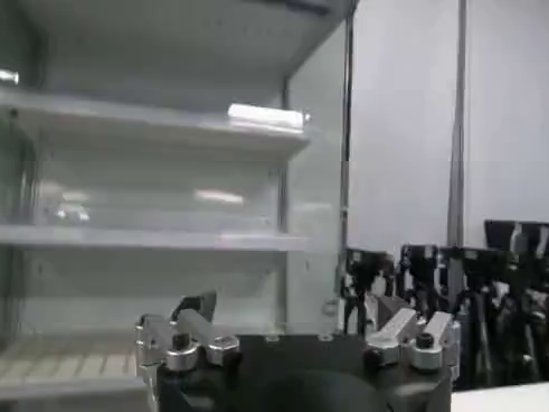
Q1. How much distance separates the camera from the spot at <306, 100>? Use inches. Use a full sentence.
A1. From the lens, the spot at <306, 100> is about 50.7 in away.

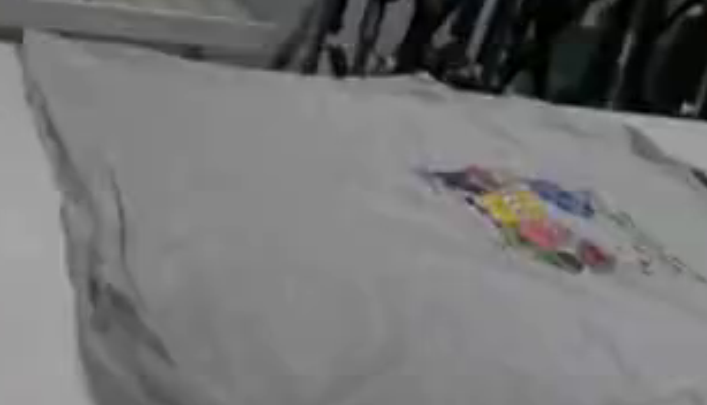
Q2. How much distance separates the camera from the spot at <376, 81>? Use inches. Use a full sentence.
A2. From the lens, the spot at <376, 81> is about 29.5 in away.

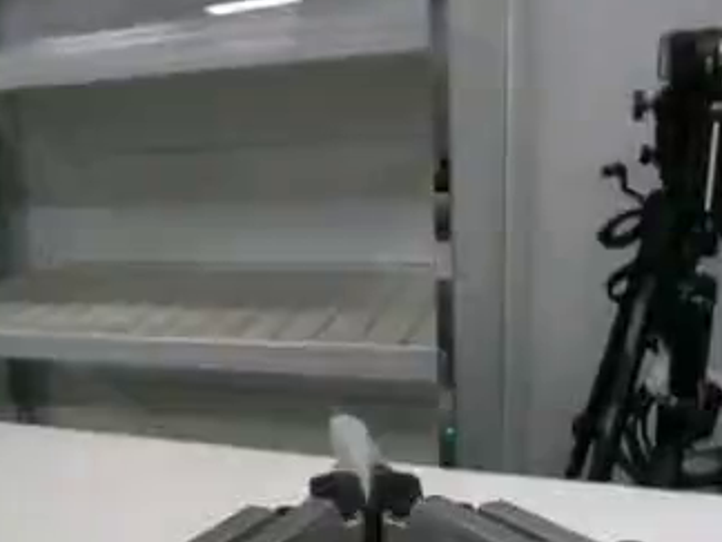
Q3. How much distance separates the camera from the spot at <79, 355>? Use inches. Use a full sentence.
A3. From the lens, the spot at <79, 355> is about 39.5 in away.

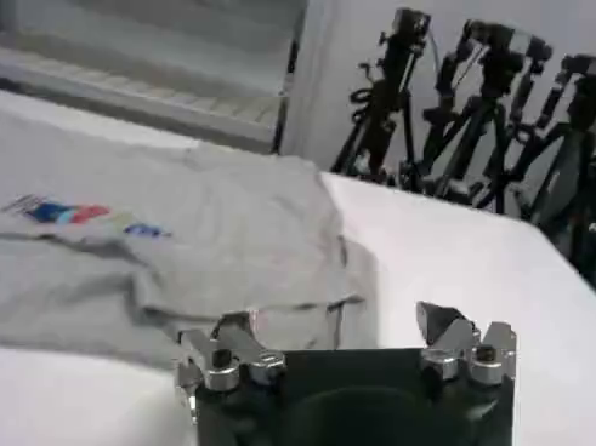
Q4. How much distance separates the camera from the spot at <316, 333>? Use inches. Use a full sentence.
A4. From the lens, the spot at <316, 333> is about 11.7 in away.

